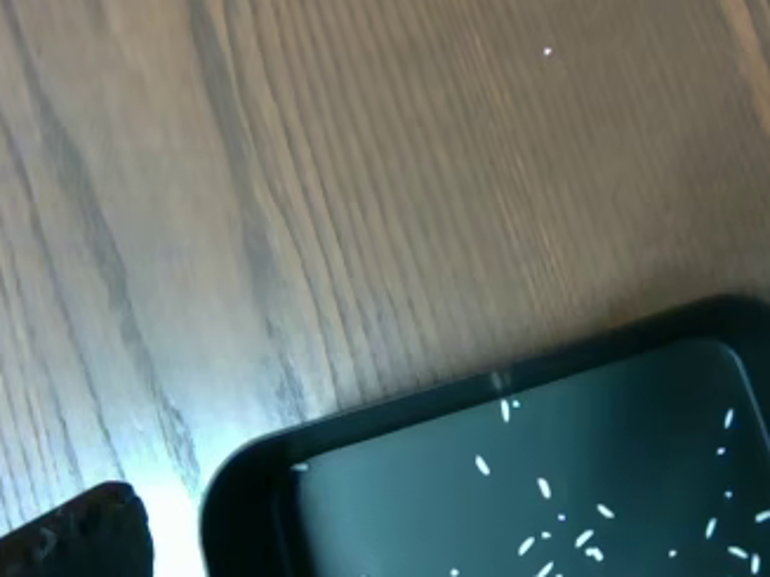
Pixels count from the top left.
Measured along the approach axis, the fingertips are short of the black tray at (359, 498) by 0.12 m.
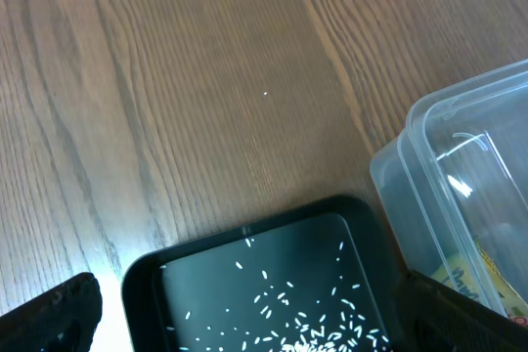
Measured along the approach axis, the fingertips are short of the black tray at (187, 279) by 0.12 m.
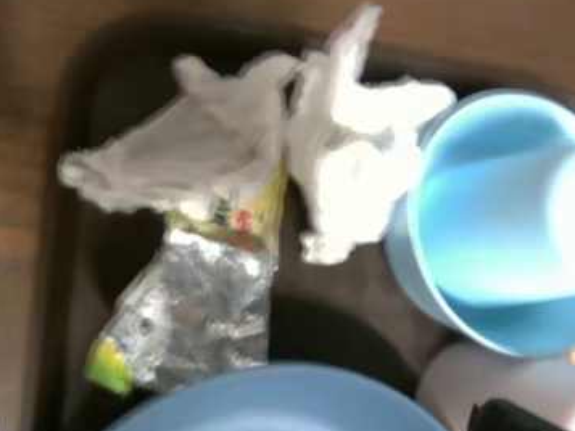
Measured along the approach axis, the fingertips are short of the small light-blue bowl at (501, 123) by 0.17 m.
